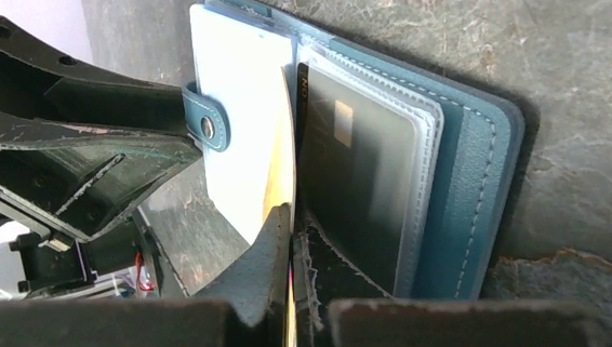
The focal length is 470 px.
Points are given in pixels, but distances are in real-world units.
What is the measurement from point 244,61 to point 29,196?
127 millimetres

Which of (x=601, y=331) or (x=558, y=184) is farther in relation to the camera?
(x=558, y=184)

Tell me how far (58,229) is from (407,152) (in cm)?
19.3

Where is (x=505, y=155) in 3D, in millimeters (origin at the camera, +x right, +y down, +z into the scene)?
(36, -3, 85)

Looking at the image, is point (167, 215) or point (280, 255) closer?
point (280, 255)

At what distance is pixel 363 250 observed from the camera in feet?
0.419

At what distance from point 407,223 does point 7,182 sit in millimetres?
185

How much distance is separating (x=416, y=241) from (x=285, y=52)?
69mm

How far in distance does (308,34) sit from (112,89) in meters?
0.133

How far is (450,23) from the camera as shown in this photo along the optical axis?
0.094 metres

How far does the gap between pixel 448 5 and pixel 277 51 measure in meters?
0.062

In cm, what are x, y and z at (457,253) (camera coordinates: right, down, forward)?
(3.2, 1.7, 10.1)

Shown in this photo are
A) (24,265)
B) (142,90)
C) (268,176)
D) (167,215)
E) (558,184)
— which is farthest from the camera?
(24,265)

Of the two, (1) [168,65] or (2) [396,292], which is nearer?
(2) [396,292]

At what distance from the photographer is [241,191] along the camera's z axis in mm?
195

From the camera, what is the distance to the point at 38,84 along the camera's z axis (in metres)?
0.229

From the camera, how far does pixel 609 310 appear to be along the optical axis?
0.262 ft

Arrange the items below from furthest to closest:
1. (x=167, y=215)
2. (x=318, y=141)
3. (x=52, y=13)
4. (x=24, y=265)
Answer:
(x=52, y=13) → (x=24, y=265) → (x=167, y=215) → (x=318, y=141)

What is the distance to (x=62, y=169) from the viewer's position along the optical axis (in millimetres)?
215

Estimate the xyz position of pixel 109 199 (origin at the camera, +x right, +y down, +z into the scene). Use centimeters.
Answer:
(-9.7, 1.3, 22.8)

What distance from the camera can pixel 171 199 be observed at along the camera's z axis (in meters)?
0.403

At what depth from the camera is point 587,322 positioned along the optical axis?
3.3cm

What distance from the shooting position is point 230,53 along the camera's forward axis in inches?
6.63
